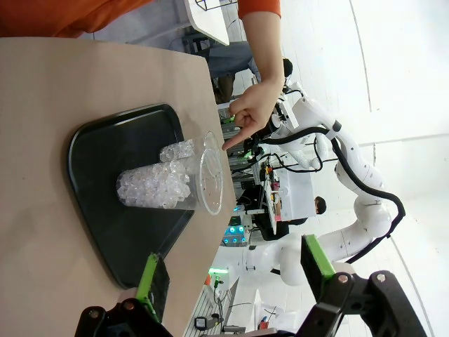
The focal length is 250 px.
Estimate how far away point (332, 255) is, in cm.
80.3
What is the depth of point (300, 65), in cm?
358.5
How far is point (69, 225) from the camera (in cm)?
27.0
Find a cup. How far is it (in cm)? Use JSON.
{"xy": [187, 182], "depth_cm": 32.0}
